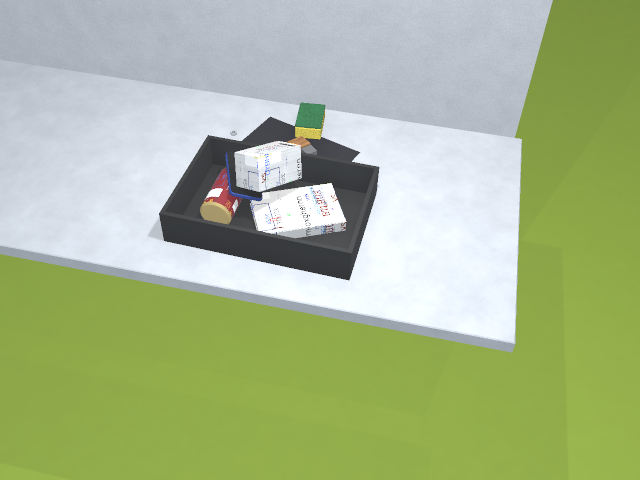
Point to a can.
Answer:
(220, 201)

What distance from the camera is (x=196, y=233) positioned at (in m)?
1.361

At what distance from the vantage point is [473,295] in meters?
1.324

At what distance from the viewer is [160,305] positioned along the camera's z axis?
8.179ft

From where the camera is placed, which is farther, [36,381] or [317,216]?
[36,381]

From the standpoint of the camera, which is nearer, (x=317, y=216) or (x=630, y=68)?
(x=317, y=216)

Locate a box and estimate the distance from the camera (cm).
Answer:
(268, 165), 136.2 cm

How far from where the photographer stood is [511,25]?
5.600 feet

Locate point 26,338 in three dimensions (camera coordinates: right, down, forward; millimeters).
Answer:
(-992, 333, 2377)

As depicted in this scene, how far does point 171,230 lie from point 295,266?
25.4cm

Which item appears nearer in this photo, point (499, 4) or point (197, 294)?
point (499, 4)

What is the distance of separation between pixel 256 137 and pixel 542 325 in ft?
4.457

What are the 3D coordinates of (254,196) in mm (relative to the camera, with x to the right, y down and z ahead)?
(-130, -86, 1397)

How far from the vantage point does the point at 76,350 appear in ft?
7.703

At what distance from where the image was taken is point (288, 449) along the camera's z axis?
2.115 m

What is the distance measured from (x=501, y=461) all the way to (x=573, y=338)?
1.875ft

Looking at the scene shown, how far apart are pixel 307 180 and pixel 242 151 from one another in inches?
8.01

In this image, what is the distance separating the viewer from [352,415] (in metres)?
2.203

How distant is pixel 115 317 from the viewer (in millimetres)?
2450
